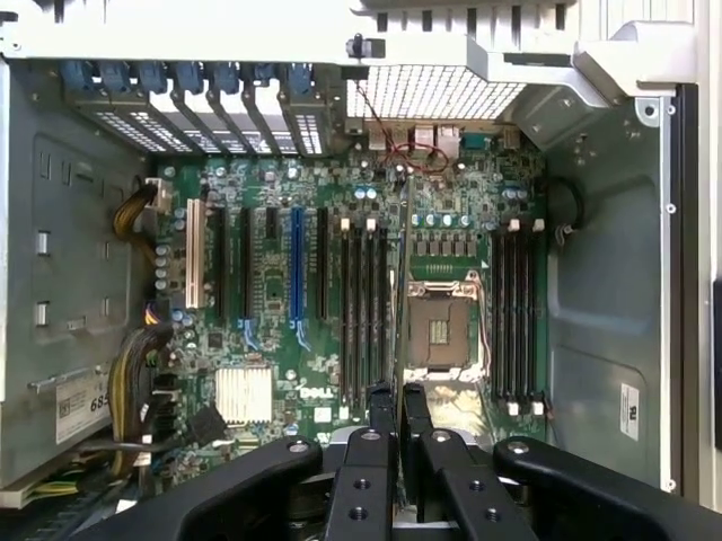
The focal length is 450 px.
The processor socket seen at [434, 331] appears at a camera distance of 365 mm.
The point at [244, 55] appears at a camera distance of 214 mm.
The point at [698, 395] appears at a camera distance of 216 mm.
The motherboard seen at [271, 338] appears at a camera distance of 363 mm.
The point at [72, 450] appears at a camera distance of 271 mm.
